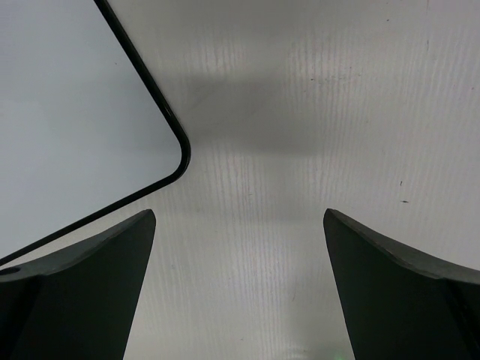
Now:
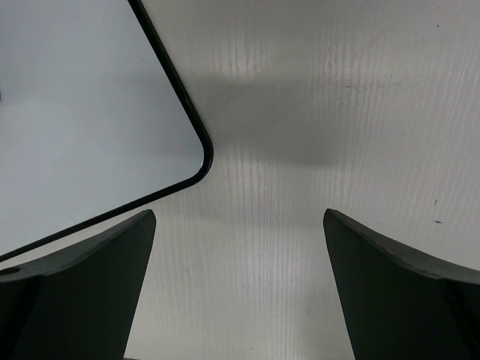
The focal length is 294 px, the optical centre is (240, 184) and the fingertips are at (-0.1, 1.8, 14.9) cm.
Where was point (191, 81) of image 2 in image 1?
[164, 82]
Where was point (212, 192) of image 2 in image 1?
[192, 188]
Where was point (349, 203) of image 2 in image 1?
[322, 190]
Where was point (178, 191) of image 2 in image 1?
[158, 189]
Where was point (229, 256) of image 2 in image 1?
[213, 250]
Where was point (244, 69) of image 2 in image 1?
[215, 68]
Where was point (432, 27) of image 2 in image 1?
[383, 21]
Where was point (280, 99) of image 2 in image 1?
[250, 94]
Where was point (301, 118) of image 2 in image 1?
[272, 112]
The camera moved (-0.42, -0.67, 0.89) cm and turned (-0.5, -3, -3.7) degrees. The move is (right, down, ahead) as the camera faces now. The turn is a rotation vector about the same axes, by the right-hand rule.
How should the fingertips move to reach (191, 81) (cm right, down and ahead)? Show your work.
Match in image 1: (164, 82)
Lens distortion: small
With the camera's turn undone = (164, 82) rotated by (0.5, 3, 3.7) degrees = (187, 76)
Disparity in y = 76 − 81 = -5 px, too small to triangulate
Depth by eye ≈ 18.0 cm
Right of the camera = (x − centre x) × depth / focal length = (191 − 240) × 18.0 / 294 = -3.0 cm
Down from the camera = (y − centre y) × depth / focal length = (81 − 184) × 18.0 / 294 = -6.3 cm
From the fingertips = (right, down, depth) − fingertips = (-3.0, -6.3, 18.0) − (-0.1, 1.8, 14.9) = (-2.9, -8.1, 3.1) cm
Between the fingers? no
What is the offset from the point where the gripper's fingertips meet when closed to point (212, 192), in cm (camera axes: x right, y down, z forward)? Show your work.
Match in image 1: (192, 188)
Lens distortion: small
With the camera's turn undone = (192, 188) rotated by (0.5, 3, 3.7) degrees = (208, 183)
Disparity in y = 183 − 192 = -9 px, too small to triangulate
Depth by eye ≈ 20.8 cm
Right of the camera = (x − centre x) × depth / focal length = (212 − 240) × 20.8 / 294 = -2.0 cm
Down from the camera = (y − centre y) × depth / focal length = (192 − 184) × 20.8 / 294 = 0.6 cm
From the fingertips = (right, down, depth) − fingertips = (-2.0, 0.6, 20.8) − (-0.1, 1.8, 14.9) = (-1.9, -1.2, 5.9) cm
Between the fingers? no
